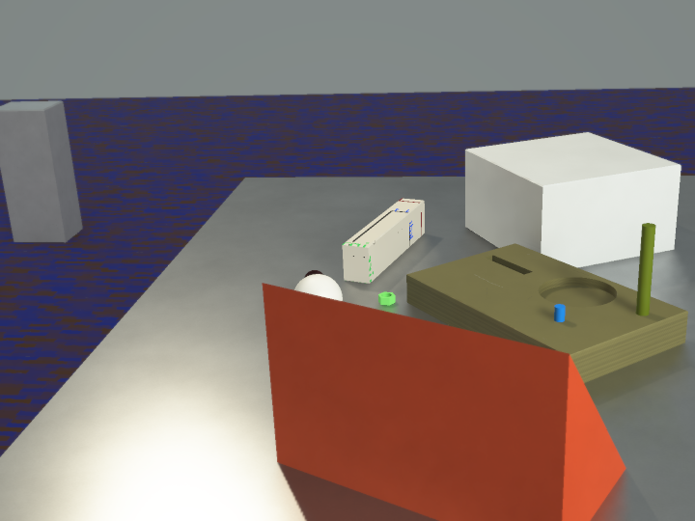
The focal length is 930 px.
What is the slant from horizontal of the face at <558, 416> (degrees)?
90°
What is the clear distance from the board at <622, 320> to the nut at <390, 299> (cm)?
0.7 cm
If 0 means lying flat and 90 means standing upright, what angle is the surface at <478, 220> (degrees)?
90°
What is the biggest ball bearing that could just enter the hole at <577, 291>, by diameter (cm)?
4.5 cm
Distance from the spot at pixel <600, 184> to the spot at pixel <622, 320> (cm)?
13.9 cm
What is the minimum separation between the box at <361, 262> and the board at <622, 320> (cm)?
4.0 cm
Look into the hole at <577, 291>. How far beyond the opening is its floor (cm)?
0.6 cm
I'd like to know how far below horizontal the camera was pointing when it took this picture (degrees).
21°
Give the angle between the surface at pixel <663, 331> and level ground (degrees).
90°
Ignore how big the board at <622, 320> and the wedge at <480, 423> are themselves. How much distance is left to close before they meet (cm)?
5.4 cm
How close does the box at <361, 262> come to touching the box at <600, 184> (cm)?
3.4 cm
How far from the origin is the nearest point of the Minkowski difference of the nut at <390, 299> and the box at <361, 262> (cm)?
2.7 cm
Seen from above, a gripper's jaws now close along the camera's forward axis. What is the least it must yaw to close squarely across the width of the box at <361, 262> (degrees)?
65°
